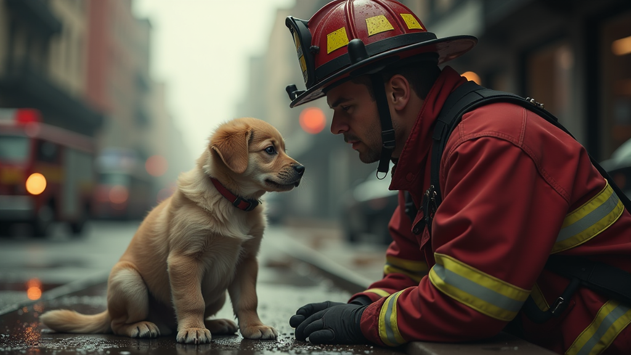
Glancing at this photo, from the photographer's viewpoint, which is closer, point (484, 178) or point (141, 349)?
point (484, 178)

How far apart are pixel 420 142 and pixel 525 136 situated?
0.56m

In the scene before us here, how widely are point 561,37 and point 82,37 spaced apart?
1332 inches

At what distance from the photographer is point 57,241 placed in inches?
624

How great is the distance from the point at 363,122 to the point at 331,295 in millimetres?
3503

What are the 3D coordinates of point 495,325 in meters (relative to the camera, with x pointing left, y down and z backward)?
(-0.69, 0.57, -2.44)

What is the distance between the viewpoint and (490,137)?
242 centimetres

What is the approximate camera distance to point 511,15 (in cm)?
1323

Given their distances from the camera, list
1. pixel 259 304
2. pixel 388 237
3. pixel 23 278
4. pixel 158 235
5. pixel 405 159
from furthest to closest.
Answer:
pixel 388 237 > pixel 23 278 > pixel 259 304 > pixel 158 235 > pixel 405 159

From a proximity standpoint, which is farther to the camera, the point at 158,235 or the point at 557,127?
the point at 158,235

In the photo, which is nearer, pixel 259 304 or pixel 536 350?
pixel 536 350

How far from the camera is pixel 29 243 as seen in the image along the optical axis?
47.7ft

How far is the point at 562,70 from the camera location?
12.8 m

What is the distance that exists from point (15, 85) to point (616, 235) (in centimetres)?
2781

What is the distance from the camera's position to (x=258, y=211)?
3.58 meters

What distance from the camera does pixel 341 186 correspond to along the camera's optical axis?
37.4 metres

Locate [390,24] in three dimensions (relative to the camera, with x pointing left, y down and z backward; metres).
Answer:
(-0.36, -0.74, -3.07)

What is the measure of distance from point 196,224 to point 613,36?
9999 mm

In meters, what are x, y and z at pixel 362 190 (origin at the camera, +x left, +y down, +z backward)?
(-1.06, 0.30, -14.47)

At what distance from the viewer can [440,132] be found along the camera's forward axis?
9.07ft

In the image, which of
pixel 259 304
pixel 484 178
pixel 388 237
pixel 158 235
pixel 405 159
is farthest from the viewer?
pixel 388 237

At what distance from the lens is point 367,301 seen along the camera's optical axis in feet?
10.8

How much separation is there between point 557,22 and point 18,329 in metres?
11.7
